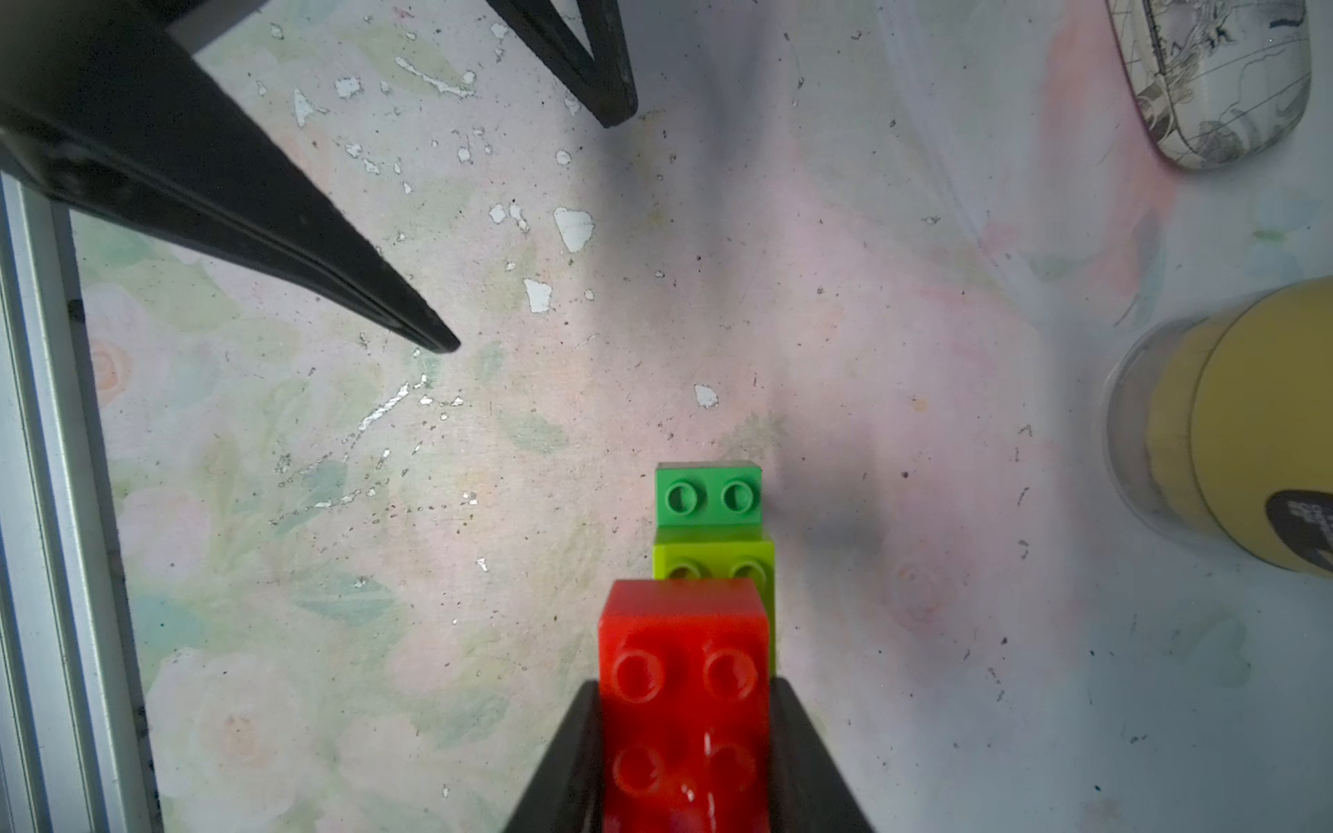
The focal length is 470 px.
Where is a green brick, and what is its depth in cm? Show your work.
Location: (705, 493)
Opposite edges: (656, 495), (761, 493)
Size in the image = √((761 - 656)² + (495 - 493)²) = 105 px
Actual size ≈ 2.6 cm
Depth = focal length · actual size / size in the image = 470 · 2.6 / 105 = 11.6 cm
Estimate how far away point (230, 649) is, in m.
0.241
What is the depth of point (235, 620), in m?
0.240
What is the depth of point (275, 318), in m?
0.235
